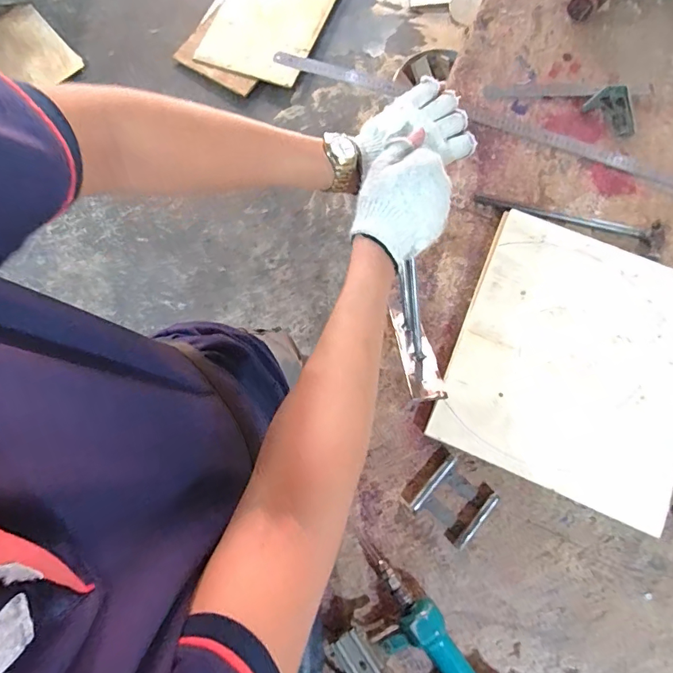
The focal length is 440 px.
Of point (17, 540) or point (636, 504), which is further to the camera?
point (636, 504)

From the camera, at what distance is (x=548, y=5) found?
791mm

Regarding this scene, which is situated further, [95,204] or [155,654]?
[95,204]

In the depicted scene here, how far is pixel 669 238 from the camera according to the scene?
28.12 inches

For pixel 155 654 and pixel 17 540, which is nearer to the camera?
pixel 17 540

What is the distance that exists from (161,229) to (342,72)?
93.4cm

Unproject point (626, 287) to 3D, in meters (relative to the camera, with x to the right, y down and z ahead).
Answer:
(0.436, -0.075, 0.670)

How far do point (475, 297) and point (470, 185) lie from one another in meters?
0.199

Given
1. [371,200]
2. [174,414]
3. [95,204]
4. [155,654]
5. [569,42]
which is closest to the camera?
[155,654]

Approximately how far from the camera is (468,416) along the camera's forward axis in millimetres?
638

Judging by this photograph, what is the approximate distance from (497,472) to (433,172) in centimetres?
43.3

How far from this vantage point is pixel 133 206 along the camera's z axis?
146.2 centimetres

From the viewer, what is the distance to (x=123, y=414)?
28.0 centimetres

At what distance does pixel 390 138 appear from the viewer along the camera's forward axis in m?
0.445

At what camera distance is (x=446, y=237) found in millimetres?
714

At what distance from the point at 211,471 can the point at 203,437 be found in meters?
0.030

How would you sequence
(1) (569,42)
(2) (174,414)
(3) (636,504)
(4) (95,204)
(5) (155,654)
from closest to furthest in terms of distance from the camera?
(5) (155,654), (2) (174,414), (3) (636,504), (1) (569,42), (4) (95,204)

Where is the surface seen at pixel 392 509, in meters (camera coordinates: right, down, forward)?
(0.079, 0.244, 0.626)

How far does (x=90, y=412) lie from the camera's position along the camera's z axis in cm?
25.2

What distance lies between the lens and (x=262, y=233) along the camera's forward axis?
4.862 feet

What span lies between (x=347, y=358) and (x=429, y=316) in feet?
1.206

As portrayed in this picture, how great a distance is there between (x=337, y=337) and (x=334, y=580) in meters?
0.408

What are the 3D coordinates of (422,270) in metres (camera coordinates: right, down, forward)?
(0.137, -0.105, 0.704)
